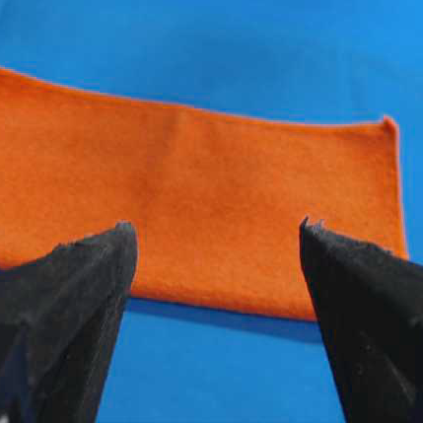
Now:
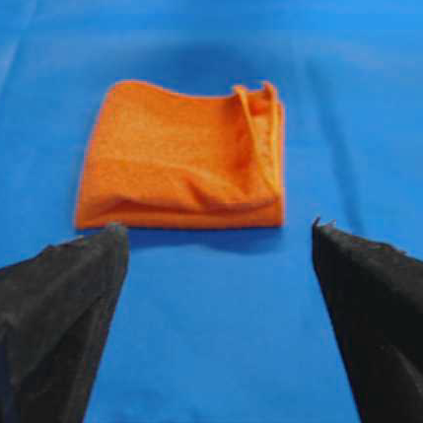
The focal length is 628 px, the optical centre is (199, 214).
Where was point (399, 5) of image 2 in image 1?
out of view
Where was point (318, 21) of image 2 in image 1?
[371, 33]
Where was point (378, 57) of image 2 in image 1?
out of view
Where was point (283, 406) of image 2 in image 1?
out of view
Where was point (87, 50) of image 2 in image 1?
[88, 36]
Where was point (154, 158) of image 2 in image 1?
[153, 219]
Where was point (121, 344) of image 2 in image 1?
out of view
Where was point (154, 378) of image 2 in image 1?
out of view
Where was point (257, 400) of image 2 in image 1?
out of view
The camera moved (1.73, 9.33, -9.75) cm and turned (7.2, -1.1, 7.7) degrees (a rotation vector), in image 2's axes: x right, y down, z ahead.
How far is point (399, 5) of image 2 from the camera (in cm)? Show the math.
In image 1: out of view, so can't triangulate
Estimated depth ≈ 67.1 cm
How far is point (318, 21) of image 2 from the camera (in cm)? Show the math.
In image 1: (371, 33)
Lens distortion: small
With the camera's turn undone = (371, 33) rotated by (-7.2, 1.1, -7.7) degrees = (359, 94)
Parallax in y = 94 - 21 = 73 px
Pixels from centre = 94 - 214 = -120 px
Depth = (focal length * move down - pixels from centre * move ahead) / parallax = (628 * 9.33 - (-120) * (-9.75)) / 73 = (5859.24 - 1170) / 73 = 4689.24 / 73 = 64.2 cm
